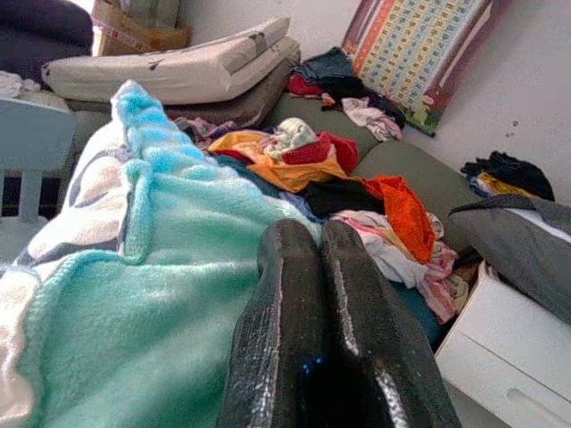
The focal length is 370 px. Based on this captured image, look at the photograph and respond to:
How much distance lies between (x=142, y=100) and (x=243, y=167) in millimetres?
702

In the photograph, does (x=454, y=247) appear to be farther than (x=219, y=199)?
Yes

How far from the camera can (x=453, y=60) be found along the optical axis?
51.64 inches

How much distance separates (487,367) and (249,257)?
0.681 meters

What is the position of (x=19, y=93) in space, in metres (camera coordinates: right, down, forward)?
(-1.012, -0.446, 1.358)

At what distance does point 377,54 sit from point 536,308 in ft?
3.858

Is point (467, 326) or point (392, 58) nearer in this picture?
point (467, 326)

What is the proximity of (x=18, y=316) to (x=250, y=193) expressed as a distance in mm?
75

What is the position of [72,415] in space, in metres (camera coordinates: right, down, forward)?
(-0.042, 0.040, 0.071)

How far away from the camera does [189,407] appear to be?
7.8cm

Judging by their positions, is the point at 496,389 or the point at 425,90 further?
the point at 425,90

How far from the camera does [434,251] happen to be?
93.5 centimetres

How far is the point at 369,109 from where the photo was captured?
140.2cm

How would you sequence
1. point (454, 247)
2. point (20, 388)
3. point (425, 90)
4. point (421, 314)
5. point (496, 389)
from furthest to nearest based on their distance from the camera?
1. point (425, 90)
2. point (454, 247)
3. point (421, 314)
4. point (496, 389)
5. point (20, 388)

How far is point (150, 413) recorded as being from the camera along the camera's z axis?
0.073m

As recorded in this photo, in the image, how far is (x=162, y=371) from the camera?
80 mm

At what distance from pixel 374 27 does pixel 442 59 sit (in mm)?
321

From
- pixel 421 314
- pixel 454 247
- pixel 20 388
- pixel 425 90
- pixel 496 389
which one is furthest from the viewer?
pixel 425 90

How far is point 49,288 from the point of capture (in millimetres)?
80

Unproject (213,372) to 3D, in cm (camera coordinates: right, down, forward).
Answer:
(-1.7, 3.8, 8.5)

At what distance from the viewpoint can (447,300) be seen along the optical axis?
853mm

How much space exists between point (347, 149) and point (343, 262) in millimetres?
950

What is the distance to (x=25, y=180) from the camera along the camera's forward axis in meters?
1.034
